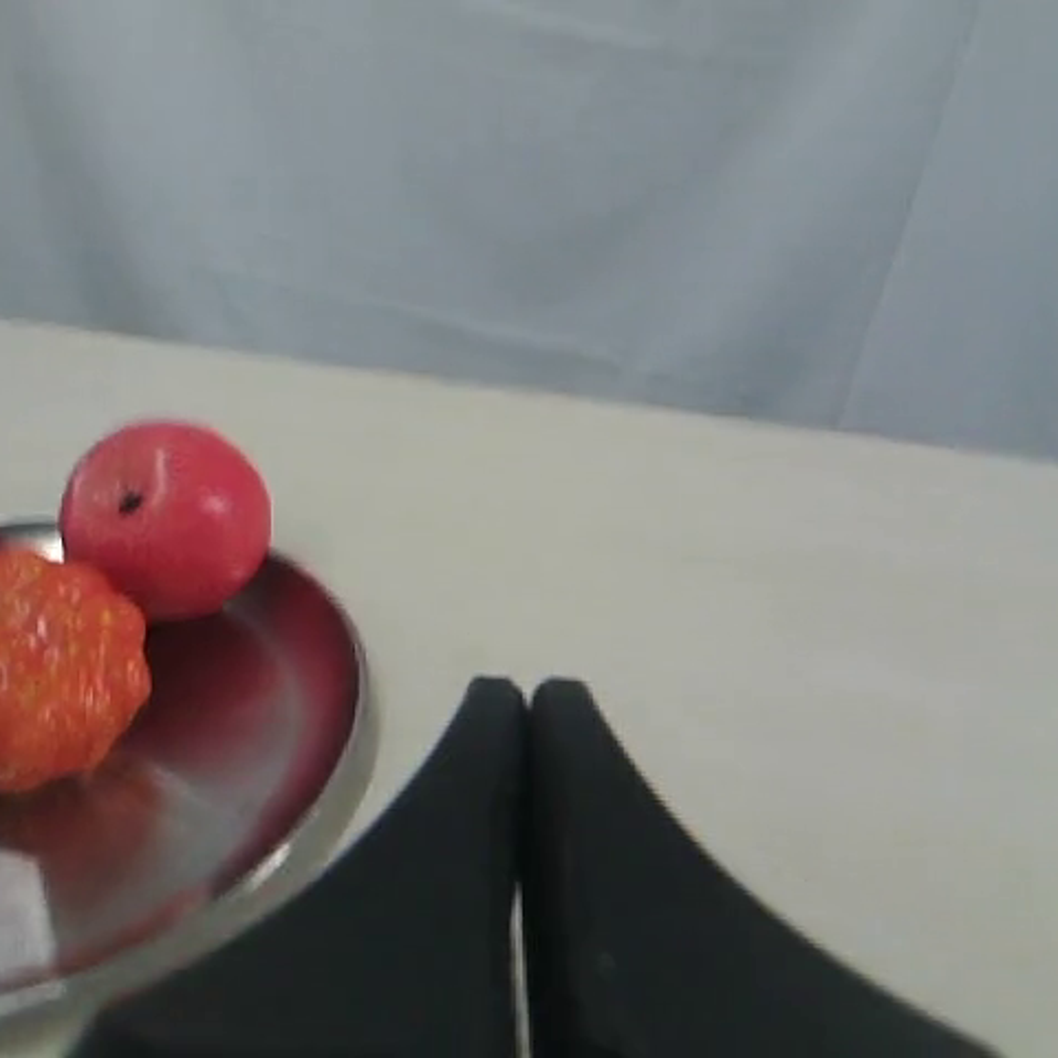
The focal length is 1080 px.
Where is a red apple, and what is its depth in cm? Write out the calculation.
Location: (164, 508)
Edges: (85, 452), (251, 577)
Span in the image = √((251 - 85)² + (577 - 452)²) = 208 px
Actual span ≈ 8.6 cm
Distance from the camera = focal length · actual span / span in the image = 1080 · 8.6 / 208 = 44.7 cm
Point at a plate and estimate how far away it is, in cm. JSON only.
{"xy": [71, 891], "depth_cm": 35.3}
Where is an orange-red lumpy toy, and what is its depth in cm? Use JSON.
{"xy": [23, 677], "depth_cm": 37.2}
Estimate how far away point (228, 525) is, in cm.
46.1
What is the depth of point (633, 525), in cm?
58.7
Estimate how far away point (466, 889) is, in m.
0.074
